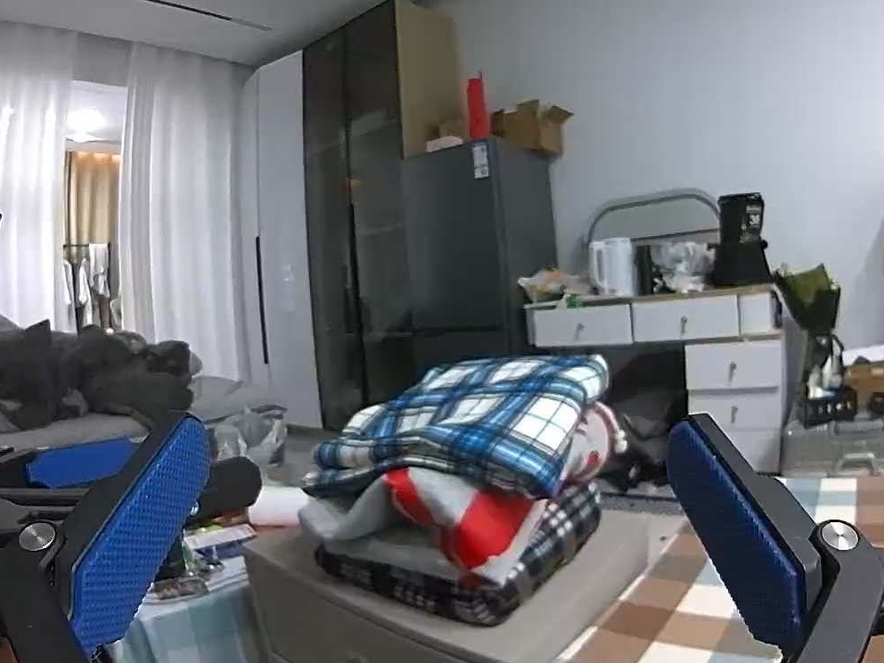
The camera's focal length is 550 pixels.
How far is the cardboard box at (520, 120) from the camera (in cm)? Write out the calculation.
Real size: about 32.8 cm
Edges: (493, 112), (561, 133)
Size in the image = sqrt((561 - 493)^2 + (133 - 112)^2) = 71 px
Depth = focal length * real size / size in the image = 550 * 32.8 / 71 = 254.1 cm
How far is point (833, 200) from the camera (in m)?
1.681
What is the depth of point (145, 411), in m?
1.435
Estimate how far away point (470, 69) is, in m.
2.809
